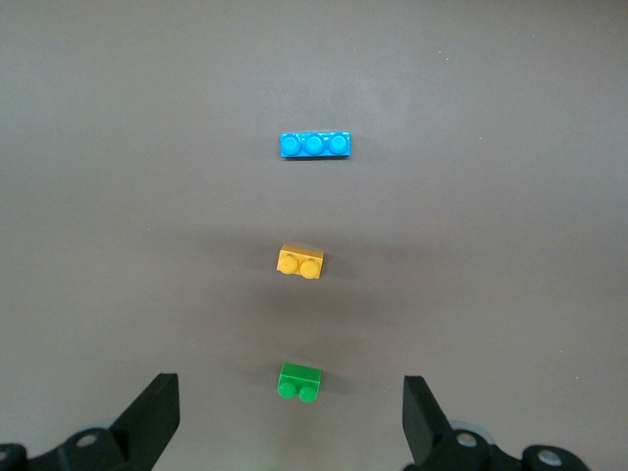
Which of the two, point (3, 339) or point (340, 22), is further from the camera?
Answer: point (3, 339)
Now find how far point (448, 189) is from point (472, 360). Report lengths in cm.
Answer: 27.8 centimetres
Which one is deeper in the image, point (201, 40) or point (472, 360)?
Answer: point (472, 360)
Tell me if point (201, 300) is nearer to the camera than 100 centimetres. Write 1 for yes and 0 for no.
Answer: 1
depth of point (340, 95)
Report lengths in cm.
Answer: 53.0 centimetres
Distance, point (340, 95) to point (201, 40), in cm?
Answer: 20.5 centimetres
